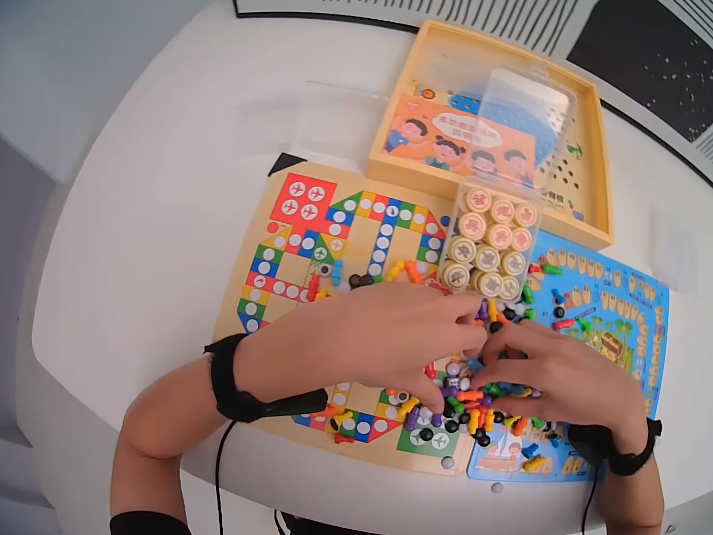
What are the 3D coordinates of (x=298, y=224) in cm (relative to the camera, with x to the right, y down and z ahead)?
(-6.1, -4.5, 32.9)

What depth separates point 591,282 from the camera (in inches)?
11.98

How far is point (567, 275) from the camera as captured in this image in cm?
30.6

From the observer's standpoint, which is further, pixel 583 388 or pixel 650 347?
pixel 650 347

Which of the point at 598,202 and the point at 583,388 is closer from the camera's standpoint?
the point at 583,388

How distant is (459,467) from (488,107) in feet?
1.439

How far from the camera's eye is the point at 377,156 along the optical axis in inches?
12.20

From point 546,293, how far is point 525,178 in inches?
5.52

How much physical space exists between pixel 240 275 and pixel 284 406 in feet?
0.499

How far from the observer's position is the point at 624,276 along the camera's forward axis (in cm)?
30.5

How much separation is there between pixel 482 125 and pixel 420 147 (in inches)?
3.74

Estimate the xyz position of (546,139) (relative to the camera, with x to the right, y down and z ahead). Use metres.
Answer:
(0.255, -0.181, 0.356)

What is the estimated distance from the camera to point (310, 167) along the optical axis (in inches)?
13.60

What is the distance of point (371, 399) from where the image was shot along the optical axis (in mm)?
287

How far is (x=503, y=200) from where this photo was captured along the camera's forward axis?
0.916 ft

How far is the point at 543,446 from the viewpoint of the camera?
0.266 m

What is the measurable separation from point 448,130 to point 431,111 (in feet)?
0.117

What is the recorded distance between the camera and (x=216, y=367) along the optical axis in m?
0.199

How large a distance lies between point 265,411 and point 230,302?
13.9cm

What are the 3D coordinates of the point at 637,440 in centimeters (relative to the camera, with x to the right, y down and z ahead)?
(23.5, 15.0, 16.1)
